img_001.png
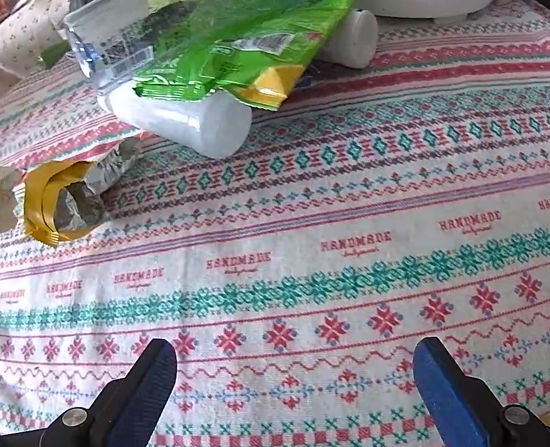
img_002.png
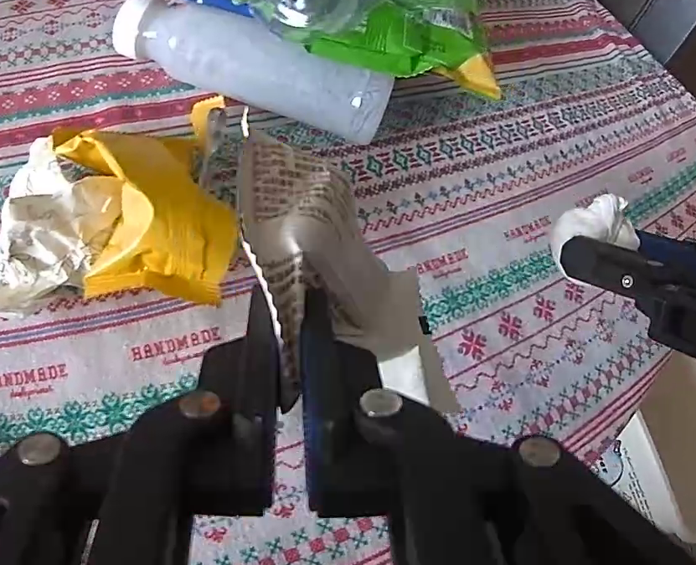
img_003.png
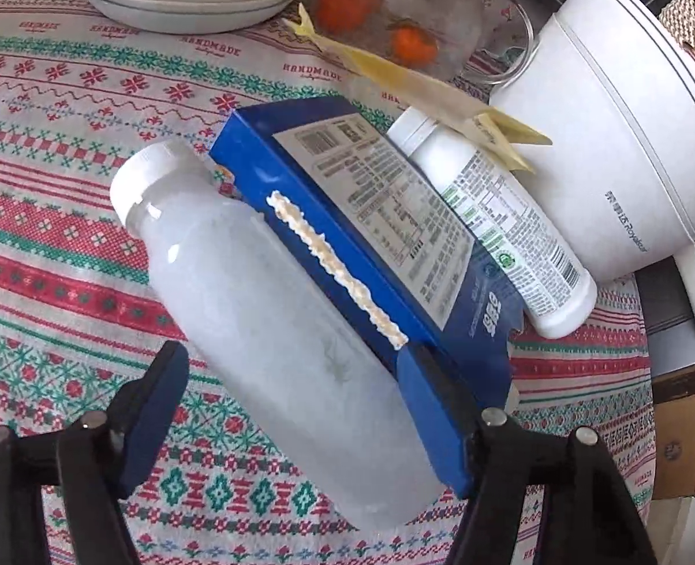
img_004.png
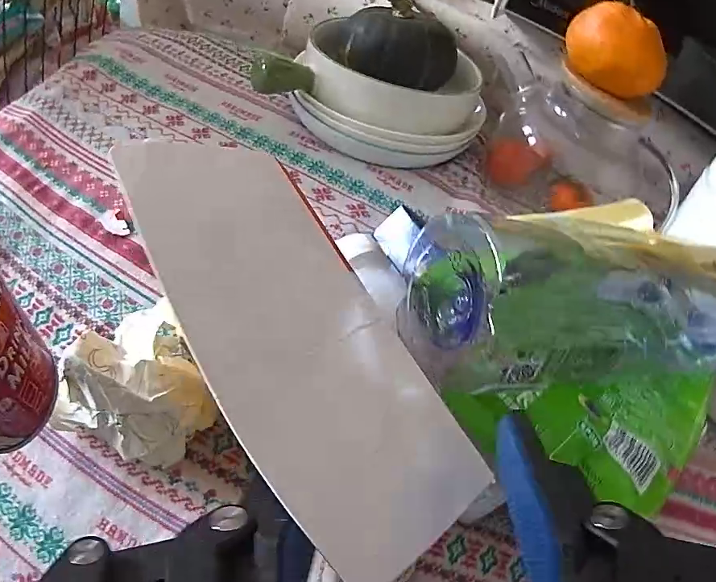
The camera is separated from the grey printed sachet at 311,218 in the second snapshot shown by 0.124 metres.
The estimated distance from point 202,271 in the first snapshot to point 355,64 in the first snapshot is 0.199 metres.
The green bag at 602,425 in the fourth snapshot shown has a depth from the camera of 0.193 metres.
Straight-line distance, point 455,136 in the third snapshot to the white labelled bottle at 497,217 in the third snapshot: 0.047 metres.
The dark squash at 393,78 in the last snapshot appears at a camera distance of 0.358 metres.
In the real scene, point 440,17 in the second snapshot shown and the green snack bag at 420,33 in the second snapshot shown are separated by 0.022 metres, point to point.
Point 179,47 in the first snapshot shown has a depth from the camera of 0.207 metres.
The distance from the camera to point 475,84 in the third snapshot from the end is 0.255 metres.
